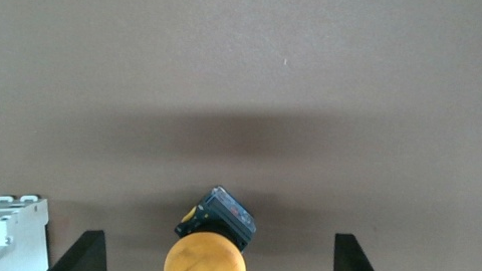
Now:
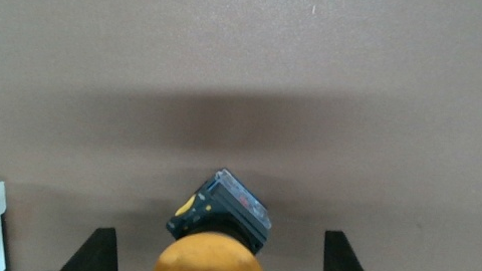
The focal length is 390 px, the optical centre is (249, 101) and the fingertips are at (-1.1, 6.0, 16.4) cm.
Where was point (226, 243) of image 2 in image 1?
[217, 239]
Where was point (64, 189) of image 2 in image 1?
[95, 203]
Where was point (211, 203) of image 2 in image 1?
[208, 212]
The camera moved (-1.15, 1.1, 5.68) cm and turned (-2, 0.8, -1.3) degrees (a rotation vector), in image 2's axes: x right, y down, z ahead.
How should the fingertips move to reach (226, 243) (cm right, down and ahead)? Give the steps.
Match in image 1: (217, 239)
Lens distortion: small
Without the rotation = (217, 239) rotated by (2, -0.8, 1.3) degrees = (209, 223)
Parallax in y = 223 − 243 = -20 px
Pixels from centre = 223 − 101 = 122 px
Depth = (focal length × move down − pixels from centre × move ahead) / parallax = (390 × 1.1 − 122 × 5.68) / (-20) = (429 − 692.96) / (-20) = -263.96 / (-20) = 13.2 cm
Right of the camera = (x − centre x) × depth / focal length = (226 − 249) × 13.2 / 390 = -0.8 cm
Down from the camera = (y − centre y) × depth / focal length = (243 − 101) × 13.2 / 390 = 4.8 cm
From the fingertips = (right, down, depth) − fingertips = (-0.8, 4.8, 13.2) − (-1.1, 6.0, 16.4) = (0.3, -1.2, -3.2) cm
Between the fingers? maybe
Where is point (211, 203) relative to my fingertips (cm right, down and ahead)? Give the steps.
Match in image 1: (208, 212)
Lens distortion: small
Without the rotation = (208, 212) rotated by (2, -0.8, 1.3) degrees = (201, 197)
Parallax in x = 201 − 211 = -10 px
Pixels from centre = 201 − 249 = -48 px
Depth = (focal length × move right − pixels from centre × move ahead) / parallax = (390 × (-1.15) − (-48) × 5.68) / (-10) = (-448.5 − (-272.64)) / (-10) = -175.86 / (-10) = 17.6 cm
Right of the camera = (x − centre x) × depth / focal length = (211 − 249) × 17.6 / 390 = -1.7 cm
Down from the camera = (y − centre y) × depth / focal length = (203 − 101) × 17.6 / 390 = 4.6 cm
From the fingertips = (right, down, depth) − fingertips = (-1.7, 4.6, 17.6) − (-1.1, 6.0, 16.4) = (-0.6, -1.4, 1.2) cm
Between the fingers? maybe
